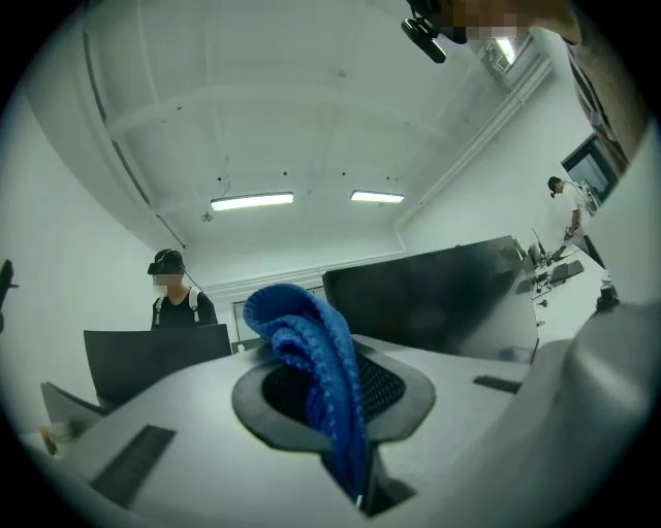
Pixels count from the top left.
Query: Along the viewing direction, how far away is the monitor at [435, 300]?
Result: 0.15m
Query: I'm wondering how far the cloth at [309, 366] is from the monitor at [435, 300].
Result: 0.15m
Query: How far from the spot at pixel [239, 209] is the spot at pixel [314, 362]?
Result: 3.25m
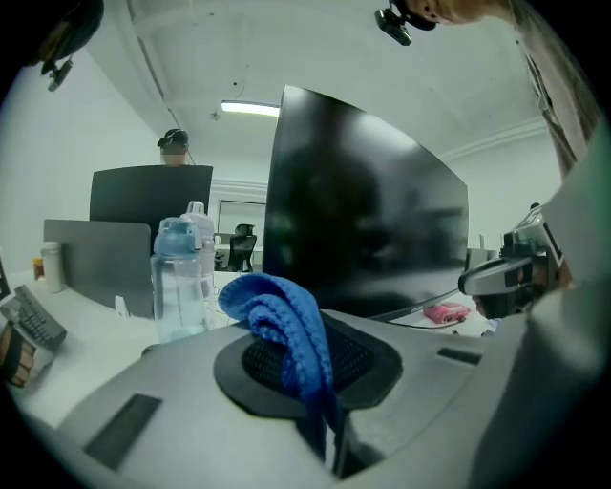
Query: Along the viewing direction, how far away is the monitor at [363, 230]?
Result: 0.21m
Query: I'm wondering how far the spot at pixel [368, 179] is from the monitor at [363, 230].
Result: 0.08m
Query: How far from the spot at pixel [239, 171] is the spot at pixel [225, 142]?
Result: 0.78m
